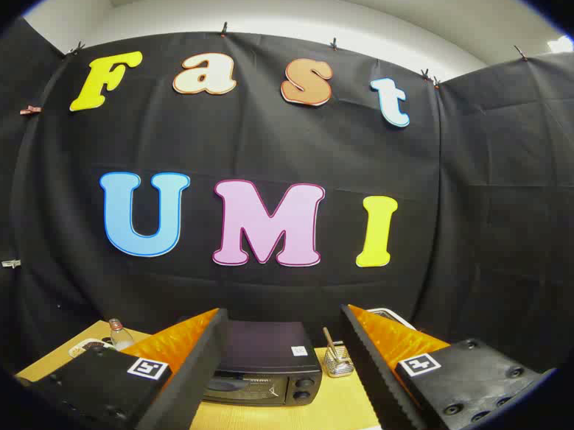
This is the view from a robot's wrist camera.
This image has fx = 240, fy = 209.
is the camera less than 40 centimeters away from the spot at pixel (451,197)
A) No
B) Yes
A) No
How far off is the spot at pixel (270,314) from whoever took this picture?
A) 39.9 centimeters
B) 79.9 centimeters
B) 79.9 centimeters
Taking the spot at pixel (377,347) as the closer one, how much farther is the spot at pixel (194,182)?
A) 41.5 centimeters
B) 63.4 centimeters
B) 63.4 centimeters
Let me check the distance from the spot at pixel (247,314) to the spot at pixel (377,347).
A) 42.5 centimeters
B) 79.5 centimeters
B) 79.5 centimeters
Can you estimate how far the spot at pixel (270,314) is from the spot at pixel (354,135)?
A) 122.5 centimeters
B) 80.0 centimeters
B) 80.0 centimeters
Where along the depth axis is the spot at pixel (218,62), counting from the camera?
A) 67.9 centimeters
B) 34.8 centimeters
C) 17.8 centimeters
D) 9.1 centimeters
A) 67.9 centimeters
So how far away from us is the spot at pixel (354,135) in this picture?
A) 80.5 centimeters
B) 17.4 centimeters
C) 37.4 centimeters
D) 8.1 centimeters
A) 80.5 centimeters
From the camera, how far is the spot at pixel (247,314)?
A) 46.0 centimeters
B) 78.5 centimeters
B) 78.5 centimeters
